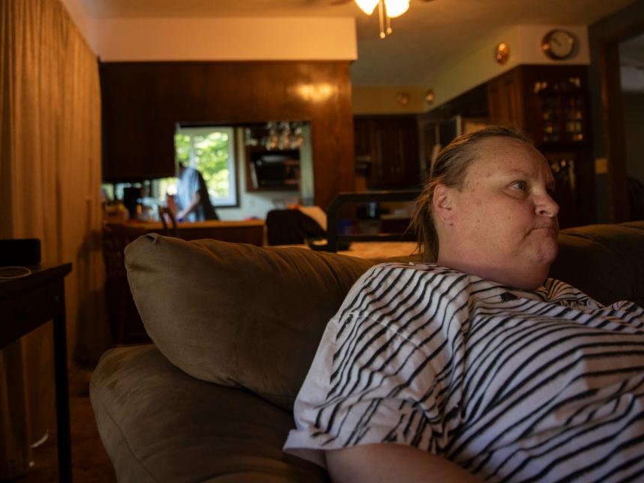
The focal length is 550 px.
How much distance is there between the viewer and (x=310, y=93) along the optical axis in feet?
17.1

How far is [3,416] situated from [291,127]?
398 centimetres

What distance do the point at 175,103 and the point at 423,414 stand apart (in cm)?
484

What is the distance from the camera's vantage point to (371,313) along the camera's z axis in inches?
32.1

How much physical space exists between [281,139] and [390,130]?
110 inches

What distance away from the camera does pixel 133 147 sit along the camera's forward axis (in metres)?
5.03

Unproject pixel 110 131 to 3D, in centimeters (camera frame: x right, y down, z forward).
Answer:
(-190, -99, 499)

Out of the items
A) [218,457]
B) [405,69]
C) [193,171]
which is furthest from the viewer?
[405,69]

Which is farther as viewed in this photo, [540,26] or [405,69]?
[405,69]

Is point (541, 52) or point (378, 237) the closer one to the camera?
point (378, 237)

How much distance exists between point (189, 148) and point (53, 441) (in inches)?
148

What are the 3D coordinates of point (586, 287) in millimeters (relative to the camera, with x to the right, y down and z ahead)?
(658, 114, 1378)

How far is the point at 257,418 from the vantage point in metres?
0.83

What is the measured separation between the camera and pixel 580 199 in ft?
18.4

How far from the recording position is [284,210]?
3.75 meters

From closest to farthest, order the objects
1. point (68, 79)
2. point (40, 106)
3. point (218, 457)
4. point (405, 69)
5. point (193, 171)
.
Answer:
point (218, 457) → point (40, 106) → point (68, 79) → point (193, 171) → point (405, 69)

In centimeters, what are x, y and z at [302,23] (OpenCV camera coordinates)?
(-18, -202, 514)

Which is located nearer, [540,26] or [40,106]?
[40,106]

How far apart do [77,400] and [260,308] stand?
2559 millimetres

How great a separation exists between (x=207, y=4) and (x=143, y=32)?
2.32 ft

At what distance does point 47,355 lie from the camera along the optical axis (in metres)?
2.49

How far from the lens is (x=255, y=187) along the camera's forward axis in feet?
20.6

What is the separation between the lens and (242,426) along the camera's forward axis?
2.58 ft
